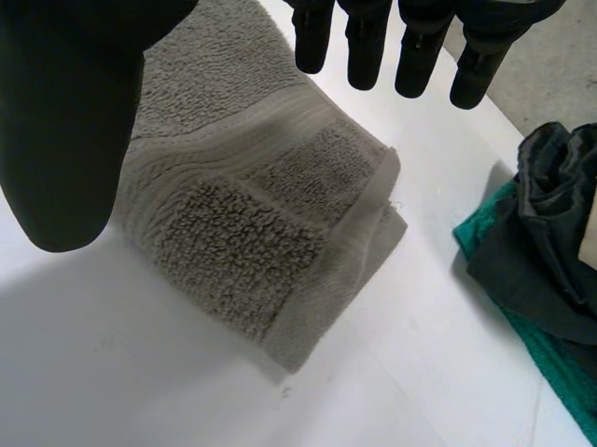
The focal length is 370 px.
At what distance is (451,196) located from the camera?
1.072 feet

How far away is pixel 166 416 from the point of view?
12.9 centimetres

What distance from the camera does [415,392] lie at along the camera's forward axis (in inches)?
7.62

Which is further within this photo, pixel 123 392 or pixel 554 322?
pixel 554 322

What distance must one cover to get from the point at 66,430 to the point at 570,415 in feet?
1.01

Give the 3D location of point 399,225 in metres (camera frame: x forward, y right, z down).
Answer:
(0.260, 0.074, 0.004)

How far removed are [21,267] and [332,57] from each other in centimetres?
29.9

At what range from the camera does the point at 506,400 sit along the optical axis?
22.8cm

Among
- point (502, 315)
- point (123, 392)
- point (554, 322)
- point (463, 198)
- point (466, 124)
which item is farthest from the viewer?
point (466, 124)

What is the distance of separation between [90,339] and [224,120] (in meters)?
0.14

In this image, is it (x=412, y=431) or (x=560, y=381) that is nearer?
(x=412, y=431)

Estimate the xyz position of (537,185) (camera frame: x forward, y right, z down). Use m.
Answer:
(0.272, 0.181, -0.026)

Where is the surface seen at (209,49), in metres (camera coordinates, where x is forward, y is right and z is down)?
(0.241, -0.057, -0.113)

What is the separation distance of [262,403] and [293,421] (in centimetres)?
1.6

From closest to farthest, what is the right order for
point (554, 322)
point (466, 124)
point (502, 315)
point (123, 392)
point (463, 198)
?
point (123, 392) < point (554, 322) < point (502, 315) < point (463, 198) < point (466, 124)

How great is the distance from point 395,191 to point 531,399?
16.7cm

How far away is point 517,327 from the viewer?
0.886ft

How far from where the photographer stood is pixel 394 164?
294mm

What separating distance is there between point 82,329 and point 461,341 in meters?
0.21

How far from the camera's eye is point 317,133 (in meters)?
0.26

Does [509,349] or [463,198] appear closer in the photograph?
[509,349]

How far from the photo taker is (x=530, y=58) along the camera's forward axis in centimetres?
53.7

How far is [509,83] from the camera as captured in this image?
56.4 centimetres
